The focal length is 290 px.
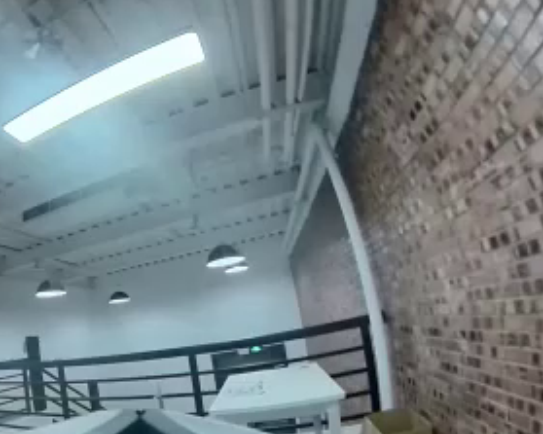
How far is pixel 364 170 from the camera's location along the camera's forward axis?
2.29 meters

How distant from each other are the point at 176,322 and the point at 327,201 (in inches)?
168.51

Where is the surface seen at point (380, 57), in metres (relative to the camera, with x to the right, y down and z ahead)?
(0.620, -0.830, 1.602)

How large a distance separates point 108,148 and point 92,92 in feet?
4.39

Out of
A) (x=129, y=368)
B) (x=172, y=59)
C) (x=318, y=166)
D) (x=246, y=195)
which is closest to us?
(x=172, y=59)

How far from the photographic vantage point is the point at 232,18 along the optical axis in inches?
75.37

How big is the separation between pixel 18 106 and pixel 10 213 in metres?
1.42

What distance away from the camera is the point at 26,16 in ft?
3.77

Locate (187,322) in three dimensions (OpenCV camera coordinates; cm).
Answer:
(-167.3, 224.7, 589.1)

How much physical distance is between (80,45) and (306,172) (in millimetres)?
2501

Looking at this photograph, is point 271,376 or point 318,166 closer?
point 271,376

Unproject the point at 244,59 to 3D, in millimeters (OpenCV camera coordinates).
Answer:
(-142, -1247, 2309)

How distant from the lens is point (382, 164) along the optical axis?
1994 mm

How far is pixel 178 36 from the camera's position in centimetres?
122.4

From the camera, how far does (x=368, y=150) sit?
2.14 m

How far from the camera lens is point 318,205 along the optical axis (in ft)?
12.74

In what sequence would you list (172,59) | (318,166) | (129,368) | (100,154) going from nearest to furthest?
1. (172,59)
2. (100,154)
3. (318,166)
4. (129,368)

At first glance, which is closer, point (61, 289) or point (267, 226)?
point (61, 289)

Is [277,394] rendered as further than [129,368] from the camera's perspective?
No

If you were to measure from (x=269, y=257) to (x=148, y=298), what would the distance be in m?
2.80

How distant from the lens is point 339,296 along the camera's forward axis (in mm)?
3688

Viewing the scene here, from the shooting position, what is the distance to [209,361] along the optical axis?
6988mm

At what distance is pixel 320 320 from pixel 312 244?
1.35 m
